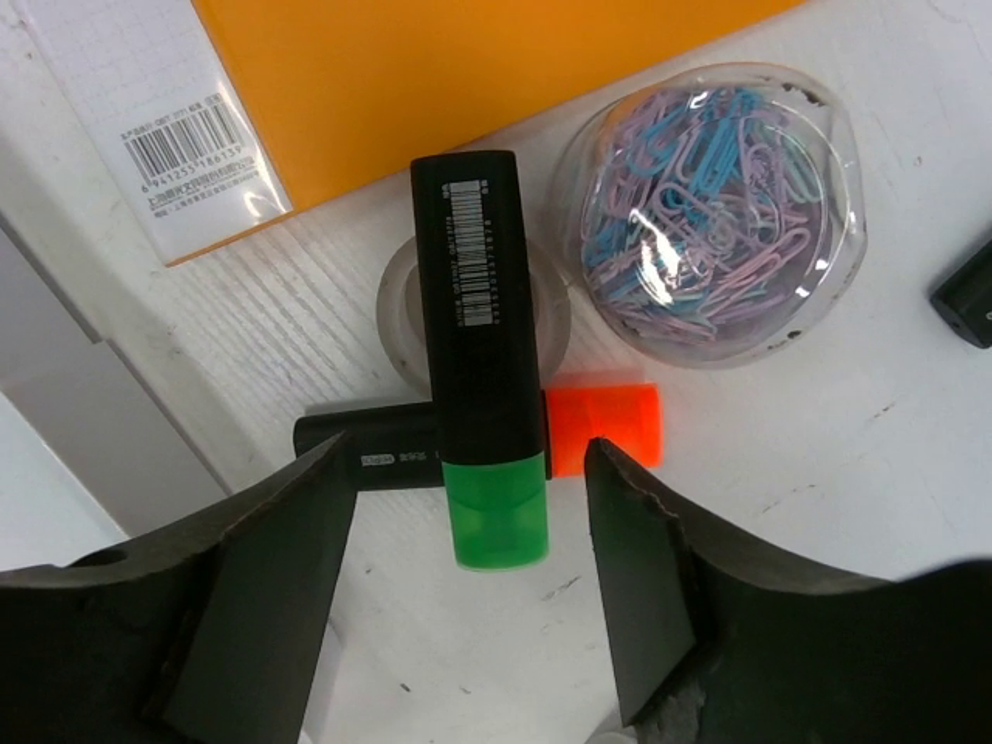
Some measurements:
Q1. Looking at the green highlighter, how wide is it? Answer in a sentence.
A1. I'd put it at 1.0 inches.

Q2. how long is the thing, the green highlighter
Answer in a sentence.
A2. I make the green highlighter about 4.1 inches.

